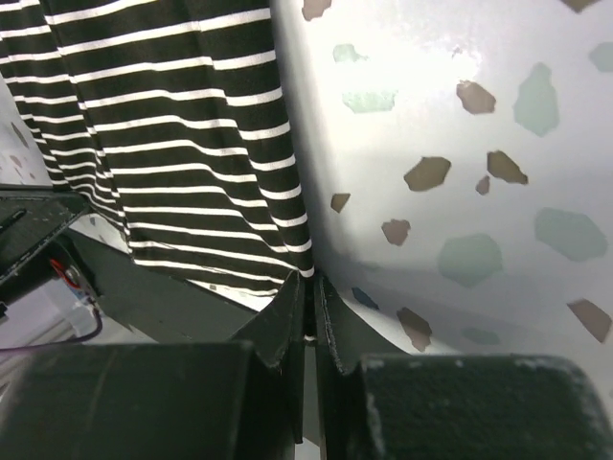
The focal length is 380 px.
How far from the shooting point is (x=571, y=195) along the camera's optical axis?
80 millimetres

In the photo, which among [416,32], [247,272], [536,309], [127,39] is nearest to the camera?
[416,32]

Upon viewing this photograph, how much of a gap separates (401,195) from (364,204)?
0.01 meters

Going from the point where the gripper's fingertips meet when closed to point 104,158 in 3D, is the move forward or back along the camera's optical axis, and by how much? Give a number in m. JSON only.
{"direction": "forward", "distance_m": 0.026}

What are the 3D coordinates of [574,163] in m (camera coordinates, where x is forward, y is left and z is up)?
(0.077, -0.053, 0.015)

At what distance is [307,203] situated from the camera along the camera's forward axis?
0.433ft

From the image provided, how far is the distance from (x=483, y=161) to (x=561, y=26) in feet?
0.10

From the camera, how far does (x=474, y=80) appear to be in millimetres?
79

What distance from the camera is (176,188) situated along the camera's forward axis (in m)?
0.16

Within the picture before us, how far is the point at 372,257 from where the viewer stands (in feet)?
0.42

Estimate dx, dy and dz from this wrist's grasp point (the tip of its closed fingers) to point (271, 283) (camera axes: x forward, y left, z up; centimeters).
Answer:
(1.5, 1.7, -0.3)

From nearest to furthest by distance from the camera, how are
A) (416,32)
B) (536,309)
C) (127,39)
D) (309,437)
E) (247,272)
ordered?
(416,32), (536,309), (127,39), (247,272), (309,437)

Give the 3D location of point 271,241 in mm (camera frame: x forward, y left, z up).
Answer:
(145, 16, -2)

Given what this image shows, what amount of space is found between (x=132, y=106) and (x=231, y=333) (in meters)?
0.15

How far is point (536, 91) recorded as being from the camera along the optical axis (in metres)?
0.07

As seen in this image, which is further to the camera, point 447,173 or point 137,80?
point 137,80

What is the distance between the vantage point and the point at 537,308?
0.10m

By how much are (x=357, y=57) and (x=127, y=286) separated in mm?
302

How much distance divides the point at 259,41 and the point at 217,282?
4.65 inches

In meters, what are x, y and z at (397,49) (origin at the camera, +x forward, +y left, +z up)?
(0.085, -0.019, 0.042)

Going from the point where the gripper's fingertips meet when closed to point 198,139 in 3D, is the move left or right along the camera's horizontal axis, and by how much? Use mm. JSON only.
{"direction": "left", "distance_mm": 40}

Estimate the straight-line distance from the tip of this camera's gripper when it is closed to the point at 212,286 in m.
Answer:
0.09

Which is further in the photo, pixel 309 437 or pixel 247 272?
pixel 309 437

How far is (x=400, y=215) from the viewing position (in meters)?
0.11

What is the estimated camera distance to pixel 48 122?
198mm

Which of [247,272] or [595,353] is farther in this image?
[247,272]

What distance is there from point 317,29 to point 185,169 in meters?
0.08
